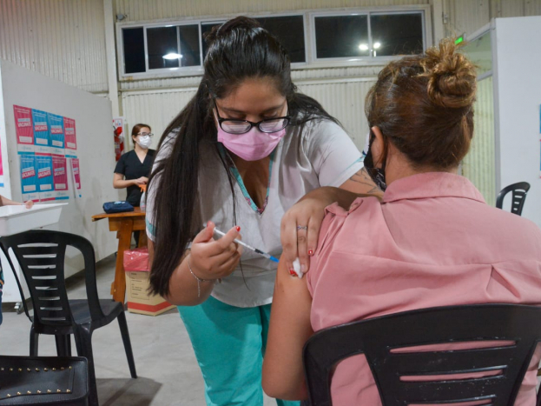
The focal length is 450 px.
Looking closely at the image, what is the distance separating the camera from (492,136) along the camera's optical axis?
498cm

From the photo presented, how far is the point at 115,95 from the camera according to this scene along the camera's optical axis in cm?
682

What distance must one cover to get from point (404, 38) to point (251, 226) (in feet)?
21.7

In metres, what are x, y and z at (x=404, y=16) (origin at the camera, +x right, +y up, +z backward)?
(1.99, 2.78, -6.80)

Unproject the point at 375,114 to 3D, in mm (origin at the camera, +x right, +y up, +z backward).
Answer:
(195, 165, -850)

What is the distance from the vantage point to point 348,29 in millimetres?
6800

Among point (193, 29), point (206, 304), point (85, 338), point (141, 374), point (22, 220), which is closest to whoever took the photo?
point (206, 304)

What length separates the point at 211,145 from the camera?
1.13m

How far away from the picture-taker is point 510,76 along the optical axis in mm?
4339

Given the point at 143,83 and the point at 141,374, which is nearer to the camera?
the point at 141,374

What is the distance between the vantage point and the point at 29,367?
4.28 feet

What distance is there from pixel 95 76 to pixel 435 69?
275 inches

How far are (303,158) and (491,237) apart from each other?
21.3 inches

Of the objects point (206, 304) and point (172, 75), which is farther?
point (172, 75)

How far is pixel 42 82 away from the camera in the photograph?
4.05 metres

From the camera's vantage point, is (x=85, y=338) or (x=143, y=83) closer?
(x=85, y=338)

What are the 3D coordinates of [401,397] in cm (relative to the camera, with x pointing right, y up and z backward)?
(20, -30, -71)

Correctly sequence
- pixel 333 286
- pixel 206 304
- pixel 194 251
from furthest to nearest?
pixel 206 304 > pixel 194 251 > pixel 333 286

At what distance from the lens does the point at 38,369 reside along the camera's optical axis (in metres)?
1.31

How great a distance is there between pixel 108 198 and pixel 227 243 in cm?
504

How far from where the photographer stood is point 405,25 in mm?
6843

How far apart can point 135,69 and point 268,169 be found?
636cm

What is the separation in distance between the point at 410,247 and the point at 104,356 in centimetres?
262
